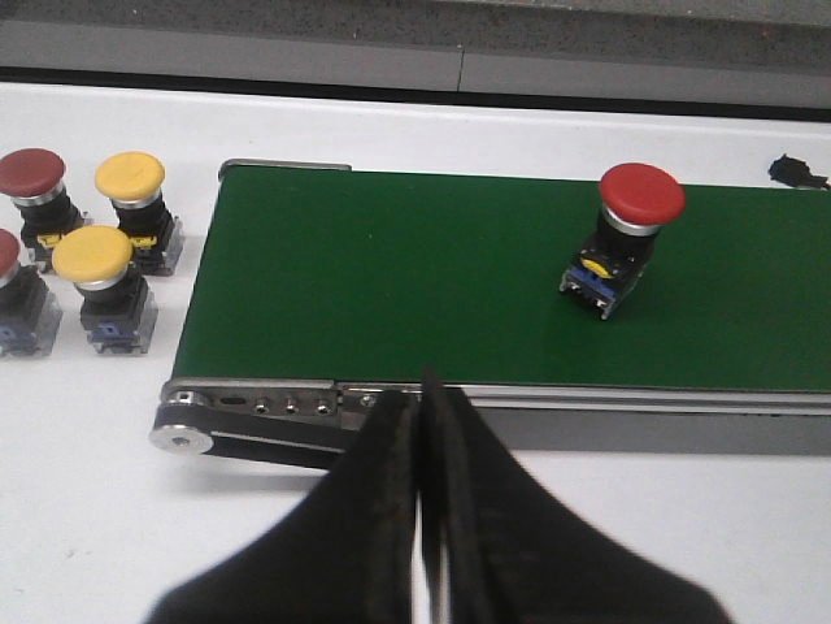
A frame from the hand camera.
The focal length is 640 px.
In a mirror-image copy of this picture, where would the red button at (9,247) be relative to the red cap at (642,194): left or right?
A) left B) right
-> B
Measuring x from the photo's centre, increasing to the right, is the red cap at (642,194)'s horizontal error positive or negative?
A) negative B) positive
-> B
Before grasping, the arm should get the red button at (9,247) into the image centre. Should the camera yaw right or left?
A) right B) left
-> B
